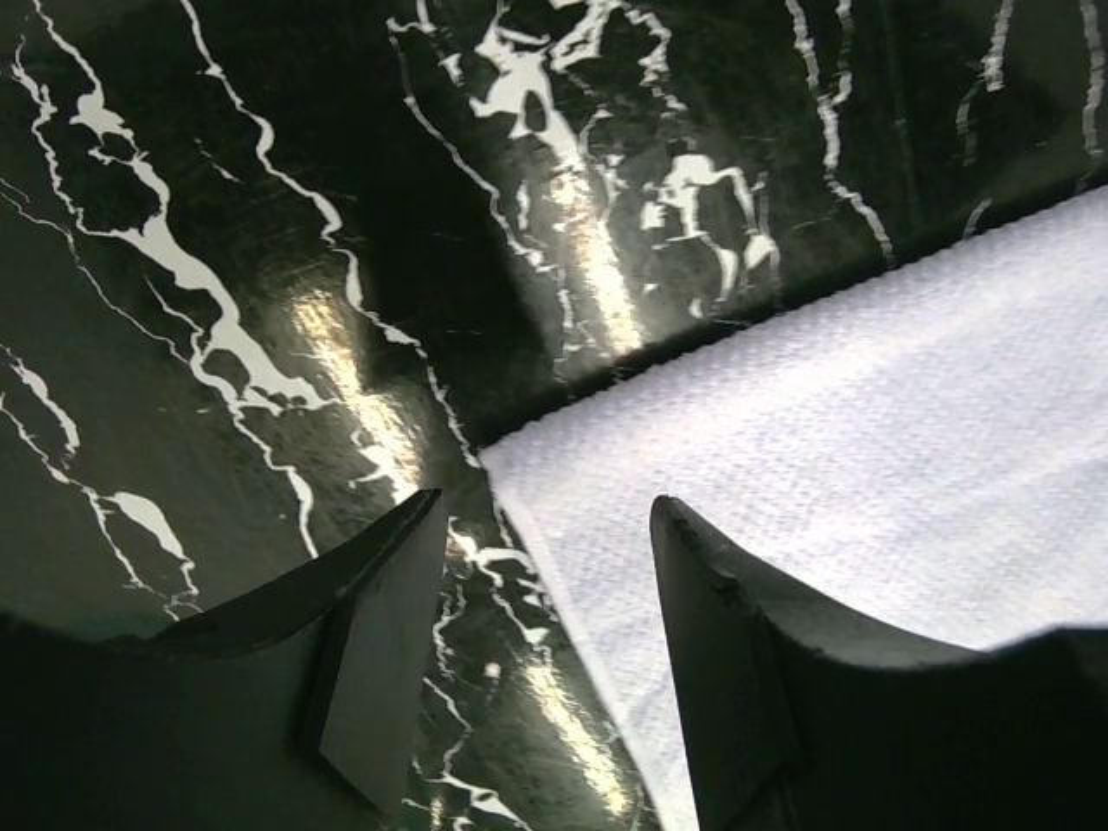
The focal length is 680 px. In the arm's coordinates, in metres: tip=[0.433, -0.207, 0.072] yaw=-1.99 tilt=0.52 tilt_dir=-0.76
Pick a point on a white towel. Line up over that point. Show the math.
White towel: pixel (894, 440)
Spot straight below the gripper: (513, 414)
Offset right in the picture ~ 0.125 m
Offset up in the picture ~ -0.012 m
Picture right, in the arm's axes = (cos(yaw), sin(yaw)) = (cos(-1.99), sin(-1.99)) = (-0.407, -0.913)
Picture up, in the arm's axes = (-sin(yaw), cos(yaw)) = (0.913, -0.407)
Move = offset right * picture right + offset up * picture up = 0.125 * (-0.407, -0.913) + (-0.012) * (0.913, -0.407) = (-0.062, -0.109) m
Goal = tip + move = (0.433, -0.207) + (-0.062, -0.109) = (0.371, -0.316) m
Length of the move = sqrt((-0.062)**2 + (-0.109)**2) = 0.125 m
Lined up to begin with (within 0.02 m)? 0.125 >= 0.02, so no
